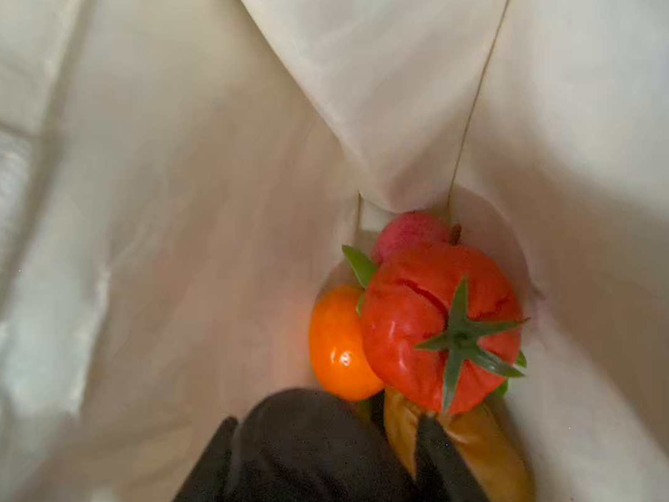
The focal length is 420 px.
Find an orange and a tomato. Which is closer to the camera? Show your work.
Orange: pixel (346, 374), depth ≈ 21.5 cm
Tomato: pixel (441, 301), depth ≈ 19.3 cm
Depths: 19.3 < 21.5
Closer: tomato
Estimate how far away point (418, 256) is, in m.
0.207
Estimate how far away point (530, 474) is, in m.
0.195
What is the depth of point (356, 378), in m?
0.214
